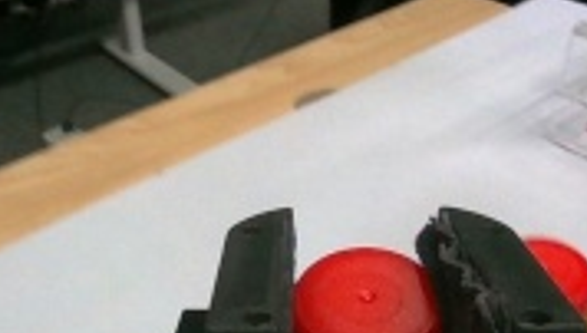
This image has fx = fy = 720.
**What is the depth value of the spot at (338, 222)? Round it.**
37 cm

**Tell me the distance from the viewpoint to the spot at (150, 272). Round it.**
34 cm

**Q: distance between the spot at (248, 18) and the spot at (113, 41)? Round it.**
42 cm

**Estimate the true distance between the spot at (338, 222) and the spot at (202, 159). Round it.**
10 cm

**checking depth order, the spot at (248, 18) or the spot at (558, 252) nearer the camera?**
The spot at (558, 252)

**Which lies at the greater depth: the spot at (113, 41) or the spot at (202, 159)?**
The spot at (113, 41)

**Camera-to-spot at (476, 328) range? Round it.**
8 cm

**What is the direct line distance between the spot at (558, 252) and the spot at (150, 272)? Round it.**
23 cm

